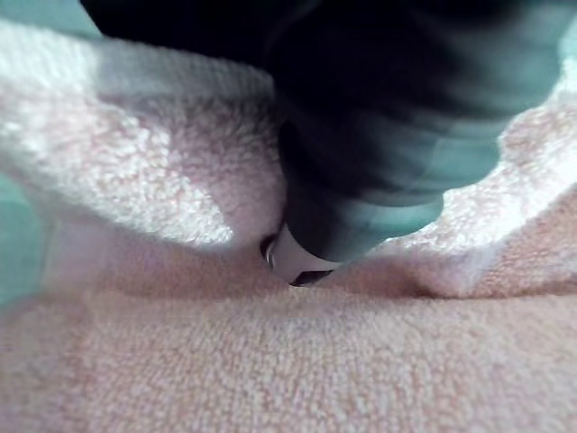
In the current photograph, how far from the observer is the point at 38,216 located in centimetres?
14.3

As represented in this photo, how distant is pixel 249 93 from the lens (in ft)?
0.309

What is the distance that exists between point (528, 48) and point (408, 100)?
0.022 m

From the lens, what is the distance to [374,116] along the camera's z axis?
0.069 meters

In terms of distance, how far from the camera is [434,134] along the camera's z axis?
7.0 centimetres

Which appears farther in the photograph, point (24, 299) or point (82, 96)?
point (24, 299)

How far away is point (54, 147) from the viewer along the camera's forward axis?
3.78 inches

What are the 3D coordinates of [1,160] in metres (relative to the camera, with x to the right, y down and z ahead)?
(-0.105, -0.023, 0.096)

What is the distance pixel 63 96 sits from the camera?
0.093 metres

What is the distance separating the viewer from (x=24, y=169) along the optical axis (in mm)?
98

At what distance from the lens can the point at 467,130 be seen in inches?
2.72

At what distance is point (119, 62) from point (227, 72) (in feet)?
0.118

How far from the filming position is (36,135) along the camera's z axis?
94 millimetres

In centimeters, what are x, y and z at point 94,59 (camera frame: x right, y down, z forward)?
(-6.6, -5.5, 9.0)

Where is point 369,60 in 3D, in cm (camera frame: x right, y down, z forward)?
(1.7, -3.7, 6.2)

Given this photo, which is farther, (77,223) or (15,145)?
(77,223)

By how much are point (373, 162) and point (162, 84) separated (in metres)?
0.076

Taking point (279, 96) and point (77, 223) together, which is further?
point (77, 223)

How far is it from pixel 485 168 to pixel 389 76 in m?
0.044

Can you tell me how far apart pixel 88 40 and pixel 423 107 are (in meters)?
0.105
